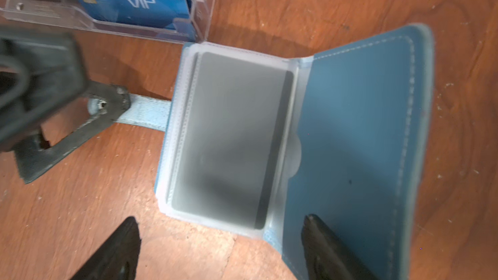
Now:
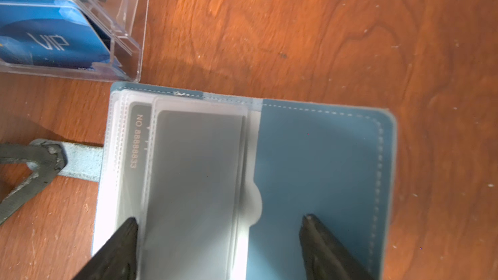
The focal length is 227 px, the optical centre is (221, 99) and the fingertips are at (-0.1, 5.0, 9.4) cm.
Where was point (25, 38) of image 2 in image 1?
out of view
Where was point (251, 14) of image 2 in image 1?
out of view
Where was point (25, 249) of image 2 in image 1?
[92, 184]
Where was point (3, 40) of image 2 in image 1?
out of view
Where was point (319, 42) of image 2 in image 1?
[383, 15]
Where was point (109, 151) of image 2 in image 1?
[177, 104]
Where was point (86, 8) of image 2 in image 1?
out of view
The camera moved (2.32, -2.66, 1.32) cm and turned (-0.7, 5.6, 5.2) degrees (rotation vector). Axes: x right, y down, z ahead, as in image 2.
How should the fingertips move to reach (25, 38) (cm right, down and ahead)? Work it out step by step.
Match in image 1: out of view, so can't triangulate
Depth ≈ 12.6 cm
Right of the camera ≈ -10.9 cm
Down from the camera ≈ -3.2 cm
From the fingertips = (right, down, depth) - fingertips = (-10.9, -3.2, 12.6) - (-0.1, 5.0, 9.4) = (-10.8, -8.2, 3.2) cm
Between the fingers? no
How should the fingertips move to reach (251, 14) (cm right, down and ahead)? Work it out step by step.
Match in image 1: out of view, so can't triangulate
Depth ≈ 14.3 cm
Right of the camera ≈ 1.9 cm
Down from the camera ≈ -5.0 cm
From the fingertips = (right, down, depth) - fingertips = (1.9, -5.0, 14.3) - (-0.1, 5.0, 9.4) = (2.0, -10.0, 4.9) cm
Between the fingers? no
